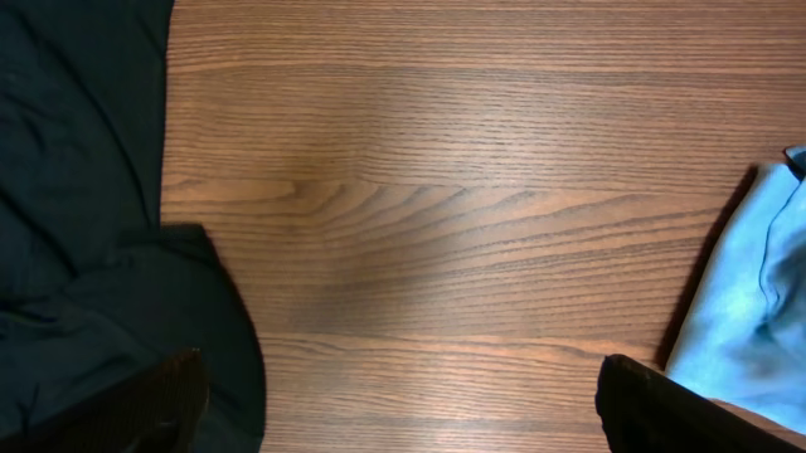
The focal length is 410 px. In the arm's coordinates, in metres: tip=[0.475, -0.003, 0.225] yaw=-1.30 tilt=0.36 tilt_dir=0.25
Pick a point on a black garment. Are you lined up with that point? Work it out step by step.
Black garment: at (119, 295)
Where the gripper would land: (401, 242)
Error right in the image ≈ -0.219 m
Error up in the image ≈ -0.042 m
Image right, in the arm's axes = (cos(yaw), sin(yaw)) = (cos(-1.30), sin(-1.30)) = (0.267, -0.964)
Image up, in the arm's axes = (-sin(yaw), cos(yaw)) = (0.964, 0.267)
Move = error right × image right + error up × image up = -0.219 × (0.267, -0.964) + (-0.042) × (0.964, 0.267) = (-0.099, 0.200) m
Target = tip + move = (0.475, -0.003) + (-0.099, 0.200) = (0.376, 0.197) m
Distance to move = √((-0.099)² + 0.200²) = 0.223 m
Lined up (within 0.02 m)? 0.223 ≥ 0.02, so no
